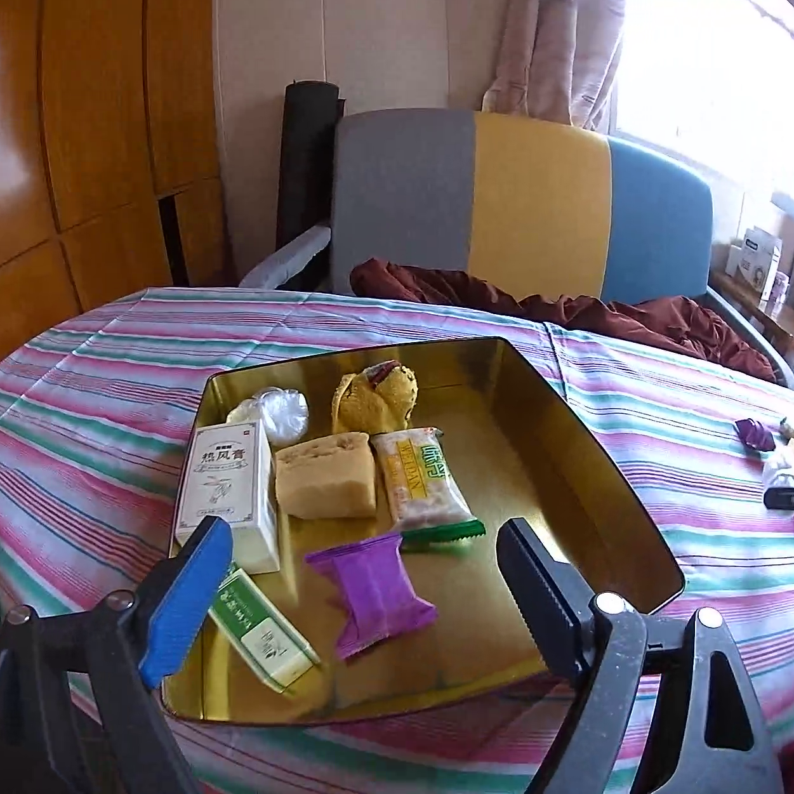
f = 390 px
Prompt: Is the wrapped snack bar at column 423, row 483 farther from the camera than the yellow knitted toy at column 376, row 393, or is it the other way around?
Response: the yellow knitted toy

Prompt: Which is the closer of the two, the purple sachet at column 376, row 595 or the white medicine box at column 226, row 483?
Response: the purple sachet

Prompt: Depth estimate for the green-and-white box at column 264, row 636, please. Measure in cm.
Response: 16.8 centimeters

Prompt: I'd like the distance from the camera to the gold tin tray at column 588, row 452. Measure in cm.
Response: 24.7 centimeters

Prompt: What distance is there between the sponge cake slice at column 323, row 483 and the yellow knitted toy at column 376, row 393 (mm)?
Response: 96 millimeters

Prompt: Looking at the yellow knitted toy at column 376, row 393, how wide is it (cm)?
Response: 6.8 centimeters

